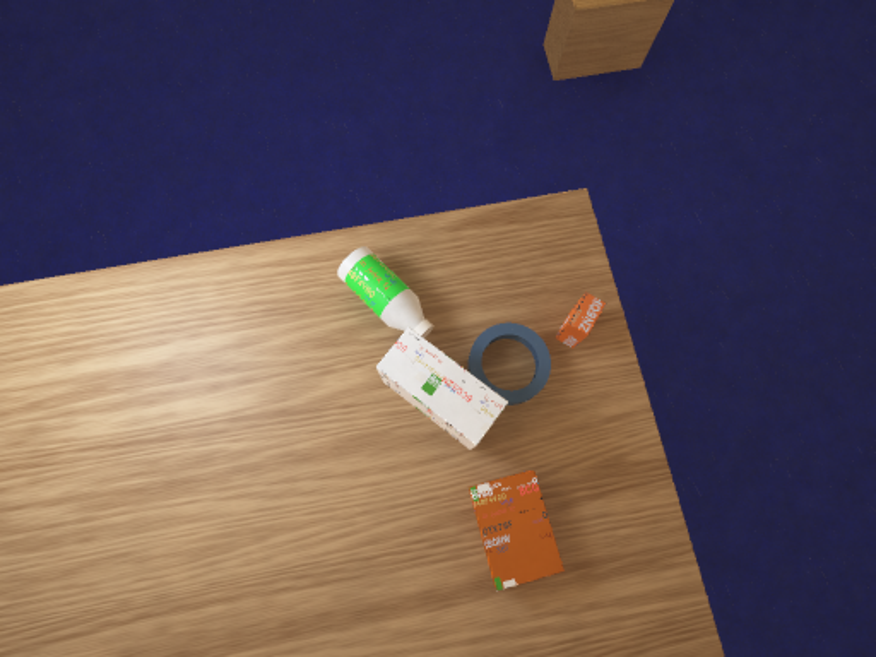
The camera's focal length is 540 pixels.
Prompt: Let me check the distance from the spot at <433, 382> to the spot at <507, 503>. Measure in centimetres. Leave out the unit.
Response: 18

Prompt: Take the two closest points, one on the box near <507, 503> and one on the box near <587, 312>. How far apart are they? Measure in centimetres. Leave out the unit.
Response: 18

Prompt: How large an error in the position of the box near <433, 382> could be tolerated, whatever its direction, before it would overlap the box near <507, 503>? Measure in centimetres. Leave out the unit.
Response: 4

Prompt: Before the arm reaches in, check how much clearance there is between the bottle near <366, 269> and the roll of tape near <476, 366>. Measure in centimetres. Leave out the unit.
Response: 6

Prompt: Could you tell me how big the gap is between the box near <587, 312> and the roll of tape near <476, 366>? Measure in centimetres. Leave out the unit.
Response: 2

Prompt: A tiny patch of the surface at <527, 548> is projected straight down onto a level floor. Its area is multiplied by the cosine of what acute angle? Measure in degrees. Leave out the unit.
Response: 0

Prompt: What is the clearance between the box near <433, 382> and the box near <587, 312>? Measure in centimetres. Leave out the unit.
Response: 13

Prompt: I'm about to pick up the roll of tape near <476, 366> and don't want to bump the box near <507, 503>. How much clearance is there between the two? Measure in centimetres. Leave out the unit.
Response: 9

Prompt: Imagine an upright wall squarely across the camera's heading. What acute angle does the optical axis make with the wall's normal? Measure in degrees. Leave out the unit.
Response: 75

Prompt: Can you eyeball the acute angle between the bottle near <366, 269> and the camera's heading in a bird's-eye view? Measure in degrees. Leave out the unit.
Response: 47

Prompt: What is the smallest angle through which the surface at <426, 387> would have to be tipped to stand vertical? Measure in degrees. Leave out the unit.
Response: 90

